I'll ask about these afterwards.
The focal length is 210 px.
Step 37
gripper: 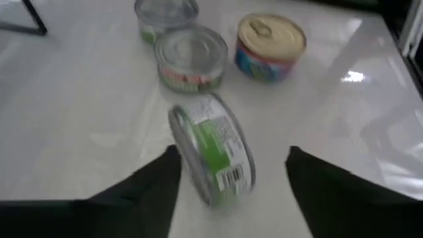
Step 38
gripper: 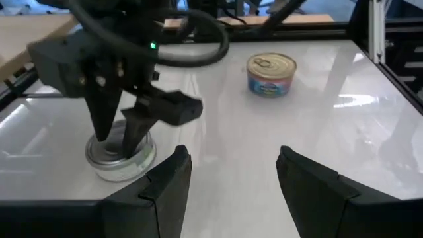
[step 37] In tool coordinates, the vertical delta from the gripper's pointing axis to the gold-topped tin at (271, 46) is 5.3 centimetres up.
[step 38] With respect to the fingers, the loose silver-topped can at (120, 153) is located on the left.
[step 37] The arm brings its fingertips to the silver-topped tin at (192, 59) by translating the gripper 3.5 centimetres left, 3.9 centimetres up and 15.1 centimetres forward.
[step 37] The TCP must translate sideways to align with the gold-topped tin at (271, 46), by 5.7 centimetres right.
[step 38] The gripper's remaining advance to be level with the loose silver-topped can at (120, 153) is 13.7 centimetres.
